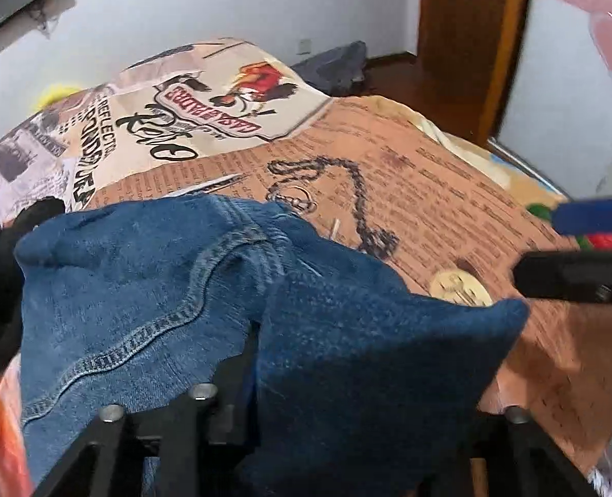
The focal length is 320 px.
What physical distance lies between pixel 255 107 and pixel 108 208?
371 mm

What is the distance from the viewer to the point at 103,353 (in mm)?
133

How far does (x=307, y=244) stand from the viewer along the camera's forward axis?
15.8cm

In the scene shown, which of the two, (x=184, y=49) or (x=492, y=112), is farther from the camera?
(x=492, y=112)

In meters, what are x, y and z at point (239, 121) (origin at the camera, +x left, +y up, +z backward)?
(0.104, 0.199, -0.457)

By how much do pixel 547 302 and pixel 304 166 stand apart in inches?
10.87

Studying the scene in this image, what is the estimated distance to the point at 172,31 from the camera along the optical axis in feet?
3.419

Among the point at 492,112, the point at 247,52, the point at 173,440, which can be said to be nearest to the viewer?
the point at 173,440

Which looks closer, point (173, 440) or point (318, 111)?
point (173, 440)

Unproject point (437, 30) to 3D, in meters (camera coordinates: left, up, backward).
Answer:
(-0.811, 1.378, -1.503)

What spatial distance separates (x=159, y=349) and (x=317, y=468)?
0.098 m

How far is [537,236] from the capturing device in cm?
18.0

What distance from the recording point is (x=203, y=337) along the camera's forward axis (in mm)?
134

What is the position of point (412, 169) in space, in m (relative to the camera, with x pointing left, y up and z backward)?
(-0.091, 0.069, -0.255)

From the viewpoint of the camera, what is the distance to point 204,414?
0.069 m

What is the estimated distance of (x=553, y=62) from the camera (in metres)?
0.662

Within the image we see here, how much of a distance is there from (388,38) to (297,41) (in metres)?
0.699

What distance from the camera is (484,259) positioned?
0.572ft

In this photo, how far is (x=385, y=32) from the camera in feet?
5.389

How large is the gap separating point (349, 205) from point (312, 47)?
164.1cm

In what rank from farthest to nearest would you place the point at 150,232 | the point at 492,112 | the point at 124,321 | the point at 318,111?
the point at 492,112 → the point at 318,111 → the point at 150,232 → the point at 124,321

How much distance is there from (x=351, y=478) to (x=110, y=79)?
74.4 centimetres

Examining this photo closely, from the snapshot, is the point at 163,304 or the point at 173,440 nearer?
the point at 173,440
